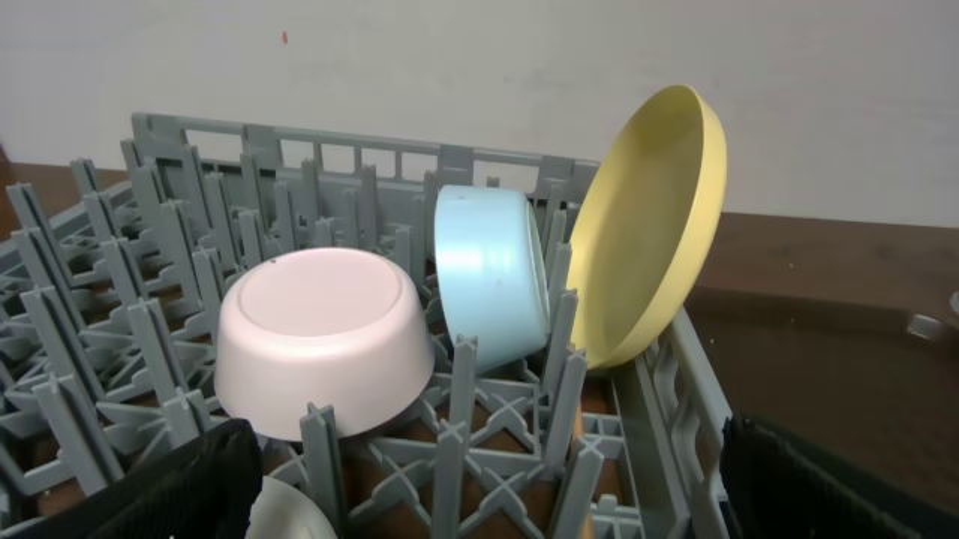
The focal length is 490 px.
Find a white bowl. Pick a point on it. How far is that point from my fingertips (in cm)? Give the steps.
Where the fingertips would meet: at (478, 442), depth ≈ 9.5 cm
White bowl: at (324, 345), depth ≈ 22.2 cm
Ahead = object depth − fingertip depth = 22.2 − 9.5 = 12.7 cm
Right of the fingertips ≈ -7.2 cm
Down from the fingertips ≈ 0.1 cm
Straight-line distance = √(ahead² + right² + down²) = √(12.7² + (-7.2)² + 0.1²) = 14.6 cm
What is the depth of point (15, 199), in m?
0.330
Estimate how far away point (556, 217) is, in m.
0.444
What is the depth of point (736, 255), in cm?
53.3
